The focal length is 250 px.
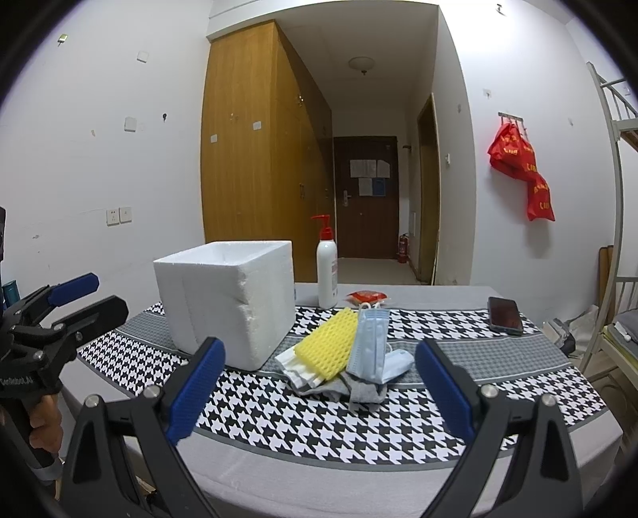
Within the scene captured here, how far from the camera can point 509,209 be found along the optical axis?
3.638 ft

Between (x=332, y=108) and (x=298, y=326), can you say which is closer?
(x=298, y=326)

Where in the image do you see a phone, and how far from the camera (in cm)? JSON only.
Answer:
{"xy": [505, 314], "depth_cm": 40.5}

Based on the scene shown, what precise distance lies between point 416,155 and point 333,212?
5.346ft

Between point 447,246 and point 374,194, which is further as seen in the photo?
point 374,194

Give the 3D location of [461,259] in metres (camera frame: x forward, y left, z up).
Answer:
(1.460, -0.963, 0.078)

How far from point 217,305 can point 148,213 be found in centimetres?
127.7

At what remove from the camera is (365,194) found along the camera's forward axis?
3.813m

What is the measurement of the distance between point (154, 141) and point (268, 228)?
986 millimetres

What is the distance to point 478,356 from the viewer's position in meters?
0.316

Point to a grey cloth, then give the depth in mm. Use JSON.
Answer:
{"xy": [359, 392], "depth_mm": 248}

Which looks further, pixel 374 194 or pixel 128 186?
pixel 374 194

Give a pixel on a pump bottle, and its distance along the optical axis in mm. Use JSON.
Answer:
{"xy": [327, 274], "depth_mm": 508}

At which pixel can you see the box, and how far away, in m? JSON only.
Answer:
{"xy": [227, 302], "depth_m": 0.298}

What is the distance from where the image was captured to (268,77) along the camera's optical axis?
1.282 m

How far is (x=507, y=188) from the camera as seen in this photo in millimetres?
1077

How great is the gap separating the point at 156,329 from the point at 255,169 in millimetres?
1336

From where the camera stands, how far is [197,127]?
144.3 centimetres

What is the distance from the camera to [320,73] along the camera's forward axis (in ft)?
7.203

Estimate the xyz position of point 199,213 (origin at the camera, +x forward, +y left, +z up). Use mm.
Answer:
(1631, 899, 431)

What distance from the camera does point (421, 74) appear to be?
5.925 ft
